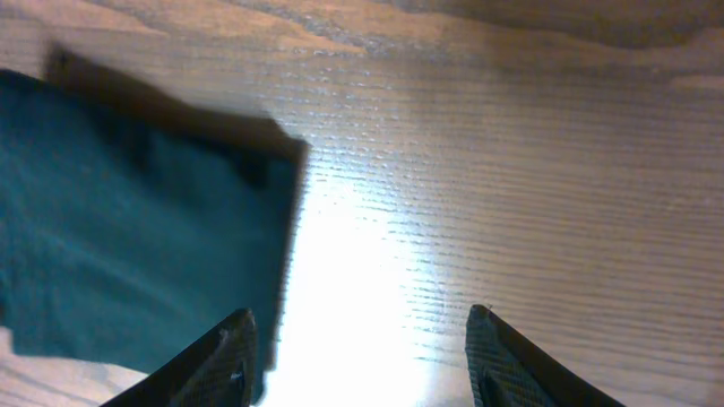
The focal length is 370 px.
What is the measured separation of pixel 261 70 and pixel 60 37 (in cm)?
11.0

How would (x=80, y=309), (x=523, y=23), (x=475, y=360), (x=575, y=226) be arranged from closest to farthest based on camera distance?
(x=475, y=360) → (x=523, y=23) → (x=575, y=226) → (x=80, y=309)

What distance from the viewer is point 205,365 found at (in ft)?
0.21

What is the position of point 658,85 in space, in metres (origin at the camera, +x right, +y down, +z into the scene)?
(0.135, -0.052, 0.163)

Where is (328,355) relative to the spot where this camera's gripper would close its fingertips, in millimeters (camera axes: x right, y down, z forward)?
(-18, 60, 130)

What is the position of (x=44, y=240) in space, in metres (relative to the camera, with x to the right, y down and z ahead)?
(-0.188, 0.023, 0.217)

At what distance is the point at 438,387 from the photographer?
0.22 metres

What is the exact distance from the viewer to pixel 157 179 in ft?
0.65

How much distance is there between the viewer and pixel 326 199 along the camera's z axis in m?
0.20

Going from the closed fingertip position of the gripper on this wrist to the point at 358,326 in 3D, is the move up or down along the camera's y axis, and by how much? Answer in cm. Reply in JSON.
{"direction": "down", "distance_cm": 3.9}

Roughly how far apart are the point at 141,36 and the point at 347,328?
0.19 metres

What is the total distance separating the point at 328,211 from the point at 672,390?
216 millimetres

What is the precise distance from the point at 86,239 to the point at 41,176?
0.135 ft

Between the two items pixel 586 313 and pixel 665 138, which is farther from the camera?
pixel 586 313

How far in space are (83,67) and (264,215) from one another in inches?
4.89

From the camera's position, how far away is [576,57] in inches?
6.46

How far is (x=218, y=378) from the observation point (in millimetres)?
71

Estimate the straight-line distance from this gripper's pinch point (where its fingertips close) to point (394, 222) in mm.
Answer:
106

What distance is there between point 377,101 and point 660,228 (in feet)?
0.50

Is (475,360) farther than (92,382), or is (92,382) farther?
(92,382)

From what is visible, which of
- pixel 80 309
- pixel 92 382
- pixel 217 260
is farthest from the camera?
pixel 92 382

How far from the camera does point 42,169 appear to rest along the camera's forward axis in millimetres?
200

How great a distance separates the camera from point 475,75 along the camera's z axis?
0.17 m

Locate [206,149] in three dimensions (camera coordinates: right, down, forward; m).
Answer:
(-0.080, -0.028, 0.194)

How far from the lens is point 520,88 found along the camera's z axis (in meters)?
0.17

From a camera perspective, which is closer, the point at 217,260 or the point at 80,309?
the point at 217,260

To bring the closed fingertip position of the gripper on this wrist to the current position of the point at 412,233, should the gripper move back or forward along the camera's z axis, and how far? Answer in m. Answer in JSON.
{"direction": "forward", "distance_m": 0.102}
